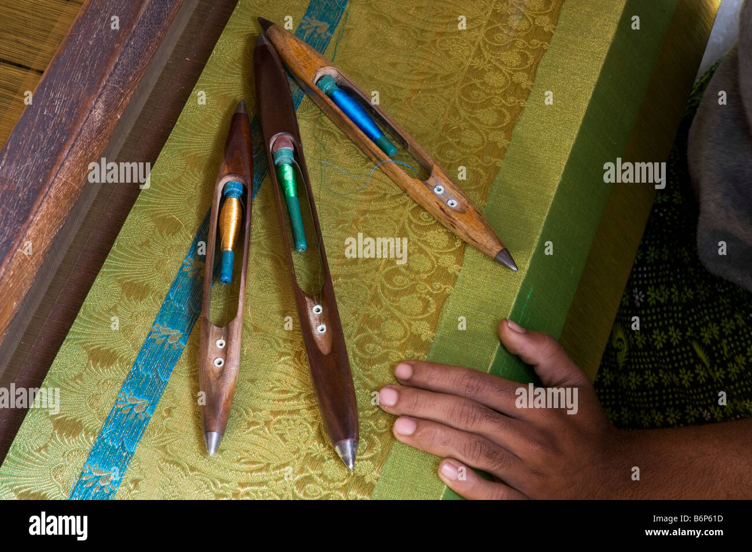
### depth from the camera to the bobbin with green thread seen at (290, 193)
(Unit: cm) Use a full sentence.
The distance between the camera and the bobbin with green thread seen at (290, 193) comes out to 74.1 centimeters.

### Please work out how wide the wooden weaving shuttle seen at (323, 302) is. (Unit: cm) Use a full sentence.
The wooden weaving shuttle seen at (323, 302) is roughly 2.6 centimeters across.

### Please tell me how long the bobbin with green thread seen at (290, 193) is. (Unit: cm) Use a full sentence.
Along its longest axis, the bobbin with green thread seen at (290, 193) measures 7.8 centimeters.

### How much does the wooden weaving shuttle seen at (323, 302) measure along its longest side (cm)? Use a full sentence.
At its longest, the wooden weaving shuttle seen at (323, 302) measures roughly 31.5 centimeters.

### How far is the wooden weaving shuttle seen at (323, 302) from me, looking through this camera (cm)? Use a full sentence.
Along the camera's viewing axis, the wooden weaving shuttle seen at (323, 302) is 71.8 centimeters out.

